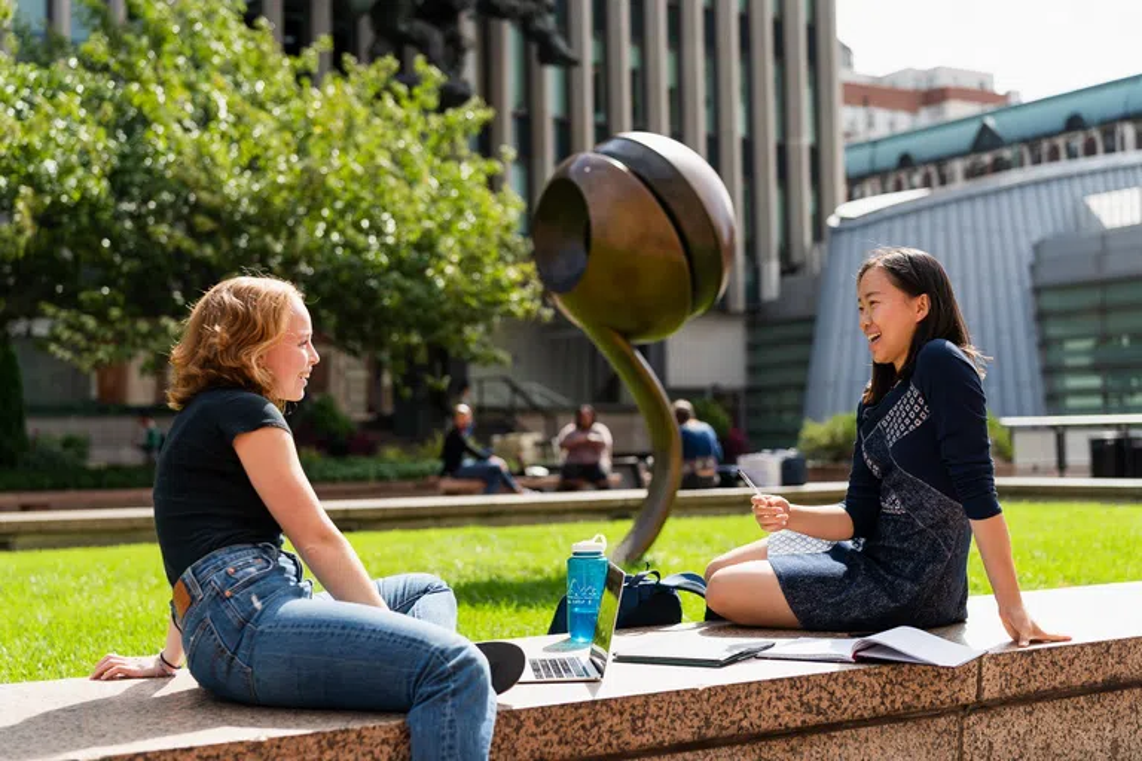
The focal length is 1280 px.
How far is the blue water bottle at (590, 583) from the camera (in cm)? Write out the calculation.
Edge pixels: (587, 539), (587, 645)
Physical size ≈ 33.0 cm
Size in the image = 645 - 539 = 106 px
Distance = focal length * physical size / size in the image = 1280 * 33.0 / 106 = 398.5 cm
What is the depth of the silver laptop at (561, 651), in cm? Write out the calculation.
Edge pixels: (608, 565), (607, 669)
Physical size ≈ 28.9 cm
Size in the image = sqrt((608 - 607)^2 + (669 - 565)^2) = 104 px
Distance = focal length * physical size / size in the image = 1280 * 28.9 / 104 = 355.7 cm
